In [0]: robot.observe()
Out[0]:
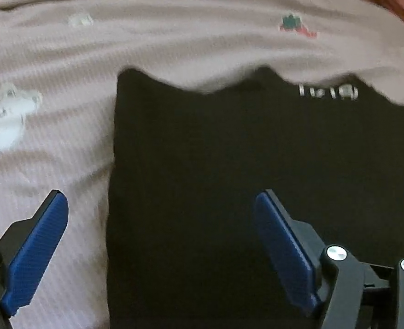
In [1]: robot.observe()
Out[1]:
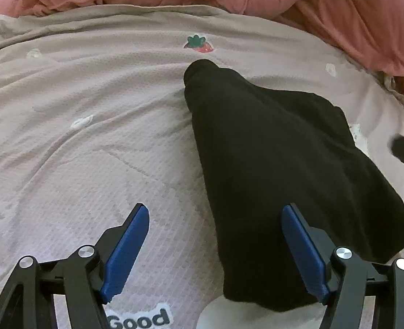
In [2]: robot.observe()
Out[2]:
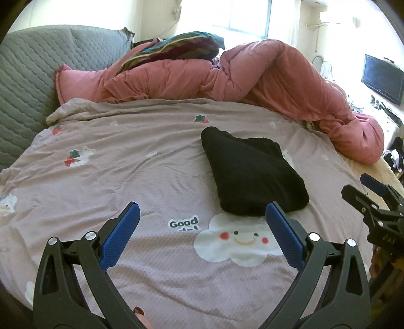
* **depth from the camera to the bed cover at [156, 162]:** 35.2 centimeters.
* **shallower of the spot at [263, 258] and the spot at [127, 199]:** The spot at [263, 258].
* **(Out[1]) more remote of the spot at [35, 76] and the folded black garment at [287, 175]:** The spot at [35, 76].
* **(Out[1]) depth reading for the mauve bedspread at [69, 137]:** 20.9 centimeters.
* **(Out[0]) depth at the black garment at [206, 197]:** 17.2 centimeters.
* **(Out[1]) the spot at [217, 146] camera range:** 16.4 centimeters.
